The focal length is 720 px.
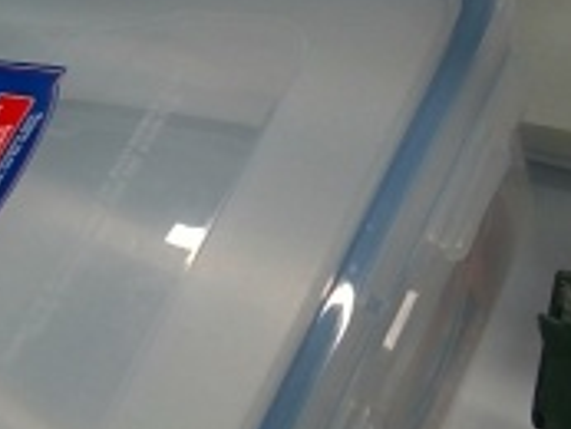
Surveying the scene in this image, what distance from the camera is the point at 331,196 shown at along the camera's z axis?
3.99 inches

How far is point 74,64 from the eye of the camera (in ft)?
0.463

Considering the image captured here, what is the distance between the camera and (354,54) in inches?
4.44

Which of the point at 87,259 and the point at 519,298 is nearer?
the point at 87,259

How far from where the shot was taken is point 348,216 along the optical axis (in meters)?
0.099

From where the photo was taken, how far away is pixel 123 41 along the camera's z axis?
13.8 centimetres

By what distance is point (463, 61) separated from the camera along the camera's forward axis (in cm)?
10.5

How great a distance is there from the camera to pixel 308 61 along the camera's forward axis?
4.55 inches

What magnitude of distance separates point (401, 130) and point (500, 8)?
2.4cm

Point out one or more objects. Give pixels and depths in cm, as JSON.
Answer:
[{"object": "box", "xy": [160, 285], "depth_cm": 10.5}]

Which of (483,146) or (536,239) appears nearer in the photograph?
(483,146)

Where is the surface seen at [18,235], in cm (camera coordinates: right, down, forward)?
(-4.8, 0.4, 12.3)

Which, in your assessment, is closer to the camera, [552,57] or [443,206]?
[443,206]

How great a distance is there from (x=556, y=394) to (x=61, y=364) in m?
0.069

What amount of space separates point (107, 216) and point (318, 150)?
0.037m

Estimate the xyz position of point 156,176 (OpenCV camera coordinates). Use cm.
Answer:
(-2.1, -0.6, 11.6)

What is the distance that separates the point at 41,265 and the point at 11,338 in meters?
0.013

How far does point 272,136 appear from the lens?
11.0 cm
